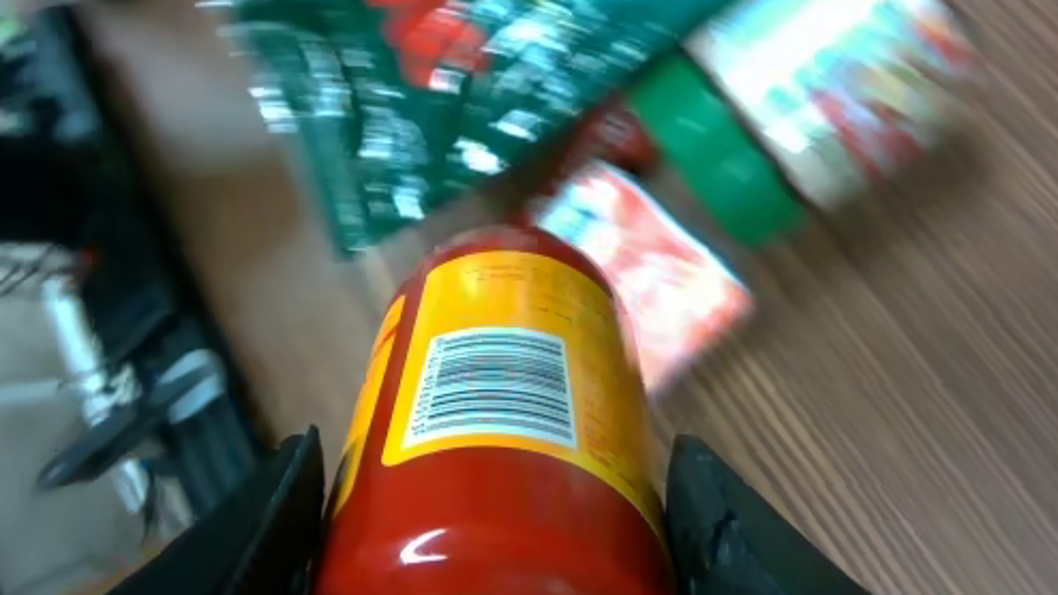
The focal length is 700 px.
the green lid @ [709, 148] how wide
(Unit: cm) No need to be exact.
2
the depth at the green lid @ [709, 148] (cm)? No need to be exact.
21
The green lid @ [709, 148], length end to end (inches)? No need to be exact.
3
